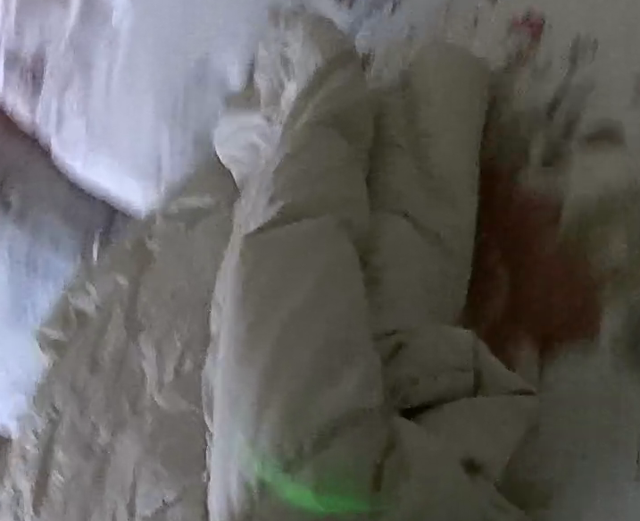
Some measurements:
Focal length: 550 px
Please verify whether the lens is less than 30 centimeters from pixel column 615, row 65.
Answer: yes
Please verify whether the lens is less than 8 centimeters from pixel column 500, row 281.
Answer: no
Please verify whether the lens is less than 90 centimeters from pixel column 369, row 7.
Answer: yes
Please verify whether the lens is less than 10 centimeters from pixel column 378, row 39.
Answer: no
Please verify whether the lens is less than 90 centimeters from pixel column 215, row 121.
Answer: yes
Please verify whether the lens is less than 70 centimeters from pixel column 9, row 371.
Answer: yes
